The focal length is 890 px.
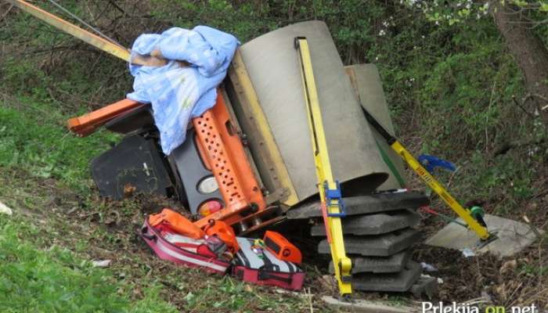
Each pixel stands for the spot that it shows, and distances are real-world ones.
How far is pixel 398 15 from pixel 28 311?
25.7ft

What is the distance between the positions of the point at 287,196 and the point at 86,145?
2.85 m

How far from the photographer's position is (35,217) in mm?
6328

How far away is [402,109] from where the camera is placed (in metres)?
10.8

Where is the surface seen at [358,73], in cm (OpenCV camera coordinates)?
(75, -74, 794)

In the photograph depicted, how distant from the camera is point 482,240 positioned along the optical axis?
748cm

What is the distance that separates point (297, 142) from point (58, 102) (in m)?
5.18

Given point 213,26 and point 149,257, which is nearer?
point 149,257

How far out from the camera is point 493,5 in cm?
712

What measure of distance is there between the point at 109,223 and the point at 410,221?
88.6 inches

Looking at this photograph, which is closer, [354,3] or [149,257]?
[149,257]

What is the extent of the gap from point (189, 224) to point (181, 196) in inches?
44.7

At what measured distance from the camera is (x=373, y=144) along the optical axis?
6922mm

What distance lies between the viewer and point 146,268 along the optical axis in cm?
572

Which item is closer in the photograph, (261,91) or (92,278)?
(92,278)

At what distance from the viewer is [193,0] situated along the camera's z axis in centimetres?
1141

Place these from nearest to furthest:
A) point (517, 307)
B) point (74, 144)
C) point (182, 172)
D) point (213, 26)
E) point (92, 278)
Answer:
point (92, 278)
point (517, 307)
point (182, 172)
point (74, 144)
point (213, 26)

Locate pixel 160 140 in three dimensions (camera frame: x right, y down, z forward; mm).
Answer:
(-971, -137, 7602)

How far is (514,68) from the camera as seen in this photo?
915cm

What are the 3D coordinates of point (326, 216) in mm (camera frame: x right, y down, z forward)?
(356, 404, 6012)

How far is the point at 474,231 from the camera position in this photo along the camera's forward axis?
768 cm

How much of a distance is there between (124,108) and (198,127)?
2.43ft

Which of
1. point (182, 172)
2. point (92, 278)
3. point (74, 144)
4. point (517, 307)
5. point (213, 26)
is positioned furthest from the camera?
point (213, 26)
